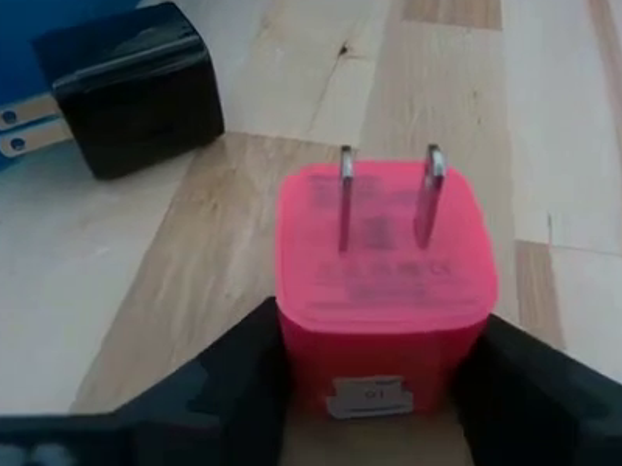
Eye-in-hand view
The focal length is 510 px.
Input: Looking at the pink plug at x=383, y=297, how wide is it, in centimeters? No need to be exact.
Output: Close to 3 centimeters.
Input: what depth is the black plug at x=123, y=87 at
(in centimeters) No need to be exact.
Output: 12 centimeters, roughly.
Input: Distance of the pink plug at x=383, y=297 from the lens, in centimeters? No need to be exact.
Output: It's about 7 centimeters away.
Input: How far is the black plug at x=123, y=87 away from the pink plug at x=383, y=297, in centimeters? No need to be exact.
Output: My estimate is 9 centimeters.
